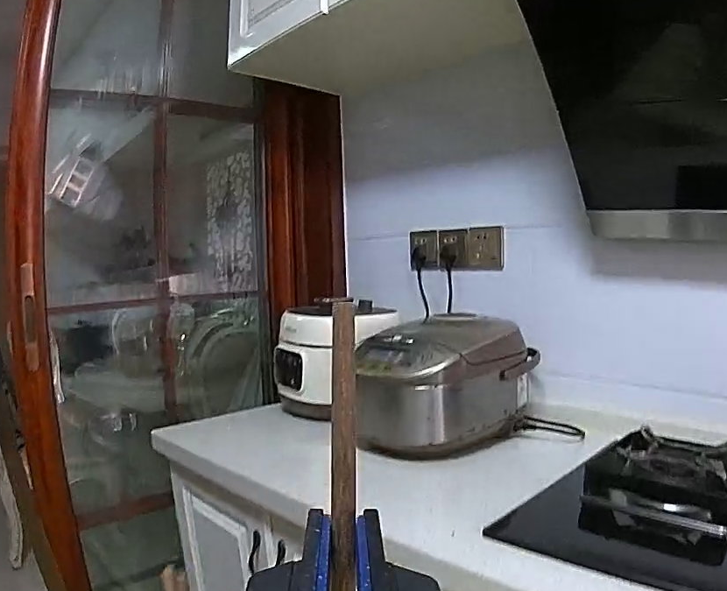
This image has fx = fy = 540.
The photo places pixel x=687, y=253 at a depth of 86 centimeters.
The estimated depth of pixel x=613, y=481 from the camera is 61 centimeters.
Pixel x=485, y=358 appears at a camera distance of 87 centimeters.
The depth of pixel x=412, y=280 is 133 centimeters.
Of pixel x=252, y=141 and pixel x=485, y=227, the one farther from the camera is pixel x=252, y=141.
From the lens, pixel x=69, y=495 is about 103 centimeters away.
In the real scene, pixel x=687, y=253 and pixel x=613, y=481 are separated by 49 centimeters, point to point.
